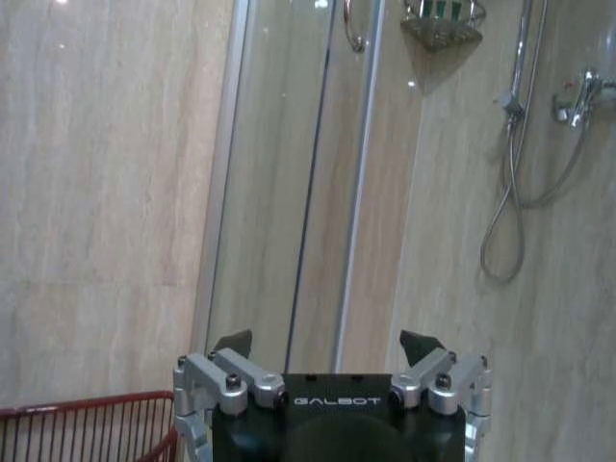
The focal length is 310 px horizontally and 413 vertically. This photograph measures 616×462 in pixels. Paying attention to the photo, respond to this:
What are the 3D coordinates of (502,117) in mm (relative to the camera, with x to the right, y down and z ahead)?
(664, -302, 1073)

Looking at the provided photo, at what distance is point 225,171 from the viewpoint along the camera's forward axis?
31.07 inches

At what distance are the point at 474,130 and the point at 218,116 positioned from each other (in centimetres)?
90.1

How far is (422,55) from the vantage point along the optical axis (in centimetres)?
128.9

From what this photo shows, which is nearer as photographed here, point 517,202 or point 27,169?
point 27,169

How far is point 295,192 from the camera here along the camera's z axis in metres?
0.571

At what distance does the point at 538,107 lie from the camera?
99.5 centimetres

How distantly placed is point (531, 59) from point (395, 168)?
0.507m

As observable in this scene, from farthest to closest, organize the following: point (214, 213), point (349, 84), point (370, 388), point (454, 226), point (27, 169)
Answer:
point (454, 226)
point (214, 213)
point (27, 169)
point (349, 84)
point (370, 388)

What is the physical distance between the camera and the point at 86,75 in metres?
0.639

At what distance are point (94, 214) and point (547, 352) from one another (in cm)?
121.1

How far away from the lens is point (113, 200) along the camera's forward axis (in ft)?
2.249

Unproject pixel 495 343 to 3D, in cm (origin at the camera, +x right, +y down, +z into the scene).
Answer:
(60.0, 26.3, 100.8)

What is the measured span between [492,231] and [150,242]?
3.414 ft

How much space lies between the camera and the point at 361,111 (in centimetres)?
49.8

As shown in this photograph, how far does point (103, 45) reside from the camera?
2.135ft

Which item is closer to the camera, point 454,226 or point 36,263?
point 36,263

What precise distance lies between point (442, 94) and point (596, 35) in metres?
0.457

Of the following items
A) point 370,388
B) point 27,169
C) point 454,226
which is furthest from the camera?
point 454,226

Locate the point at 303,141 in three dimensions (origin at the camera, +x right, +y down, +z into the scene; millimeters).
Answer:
(-11, -127, 567)

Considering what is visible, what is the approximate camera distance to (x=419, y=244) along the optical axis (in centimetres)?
124.7

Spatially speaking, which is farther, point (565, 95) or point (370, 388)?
point (565, 95)

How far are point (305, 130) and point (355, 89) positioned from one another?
0.106 meters
